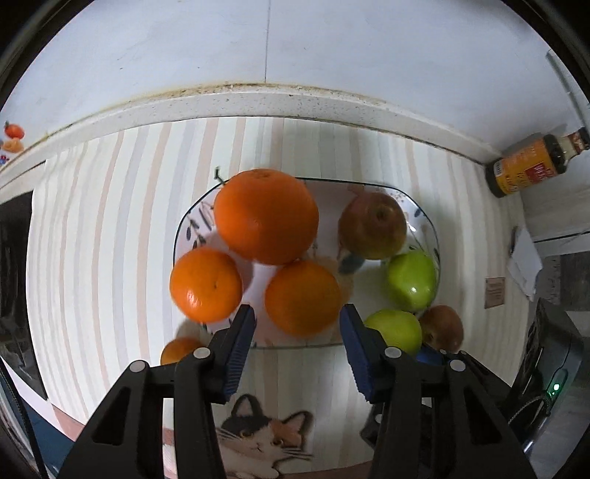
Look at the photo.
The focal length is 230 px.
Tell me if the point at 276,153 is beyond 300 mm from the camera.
no

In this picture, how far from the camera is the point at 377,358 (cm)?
The camera is 7.7 cm from the point at 377,358.

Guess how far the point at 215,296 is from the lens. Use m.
Maybe 0.157 m.

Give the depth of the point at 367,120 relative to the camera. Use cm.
Somewhere near 24.3 cm.

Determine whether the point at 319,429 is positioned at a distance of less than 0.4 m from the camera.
yes

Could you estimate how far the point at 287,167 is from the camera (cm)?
The point at 287,167 sits about 23.4 cm away.

